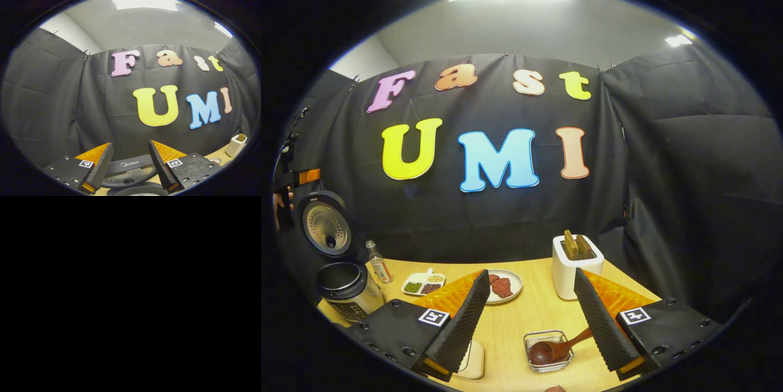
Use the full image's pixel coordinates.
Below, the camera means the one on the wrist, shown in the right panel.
Seen from the camera, point (537,184) lies at a depth of 84.6 cm.
Seen from the camera, point (607,76) lies at a depth of 92.1 cm.
Seen from the camera, point (630,186) lies at a depth of 93.6 cm.
Seen from the camera, point (504,103) lies at a depth of 79.8 cm.
Seen from the camera, point (537,66) lies at a depth of 84.3 cm.
Seen from the camera, point (565,239) lies at a depth of 51.0 cm.
The image puts point (509,155) at a depth of 80.7 cm.
Taking depth into account, point (565,239) and point (630,186) are 72.6 cm apart.
